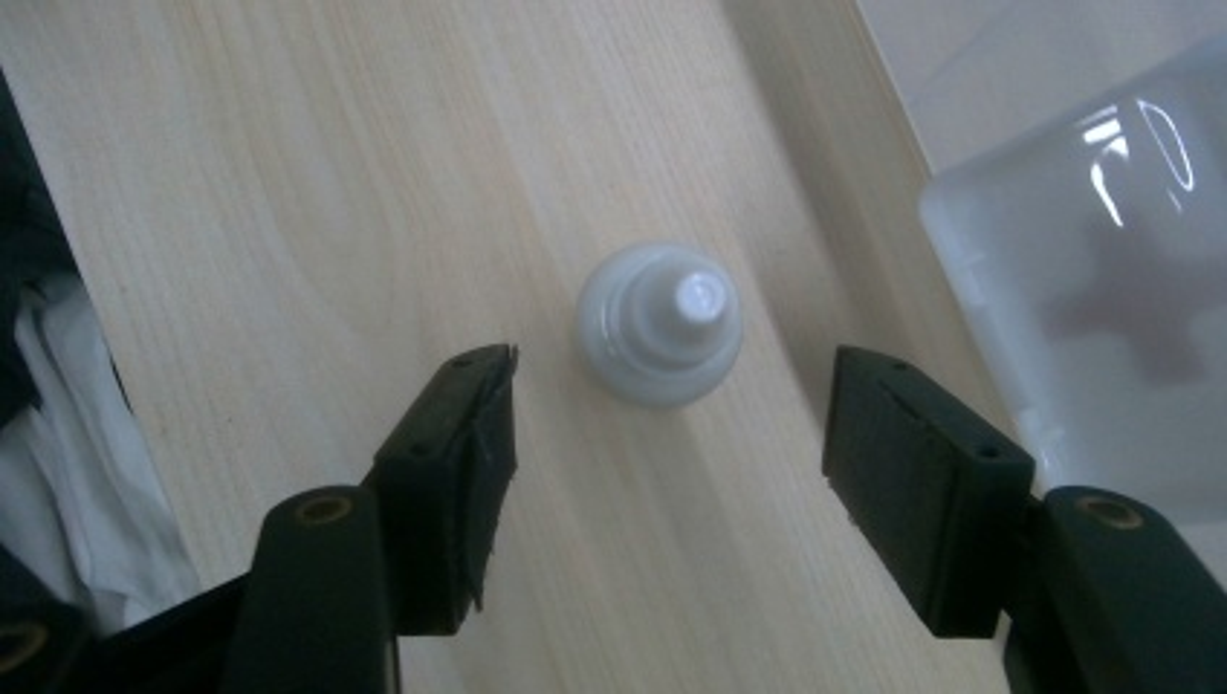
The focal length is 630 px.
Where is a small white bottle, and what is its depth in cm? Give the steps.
Pixel: (658, 360)
Endpoints: (658, 244), (658, 406)
Size in the image = 406 - 244 = 162 px
Physical size ~ 4.0 cm
Depth = focal length * physical size / size in the image = 630 * 4.0 / 162 = 15.6 cm
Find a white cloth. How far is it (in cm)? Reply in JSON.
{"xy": [88, 519], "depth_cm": 21.8}
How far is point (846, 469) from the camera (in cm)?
10.0
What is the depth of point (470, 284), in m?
0.158
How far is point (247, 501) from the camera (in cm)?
15.2
